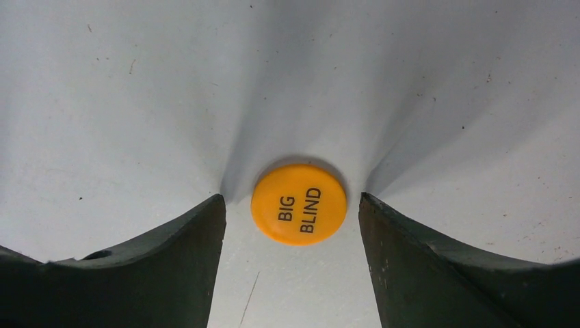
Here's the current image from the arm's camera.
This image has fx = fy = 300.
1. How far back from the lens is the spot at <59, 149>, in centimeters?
~13.8 centimeters
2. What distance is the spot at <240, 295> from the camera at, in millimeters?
~185 millimeters
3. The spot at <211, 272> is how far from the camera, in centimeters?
~12.0 centimeters
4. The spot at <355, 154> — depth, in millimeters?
~138 millimeters
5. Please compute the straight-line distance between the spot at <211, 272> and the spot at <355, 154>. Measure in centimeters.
~8.2 centimeters
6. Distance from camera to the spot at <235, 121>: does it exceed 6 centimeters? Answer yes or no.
yes
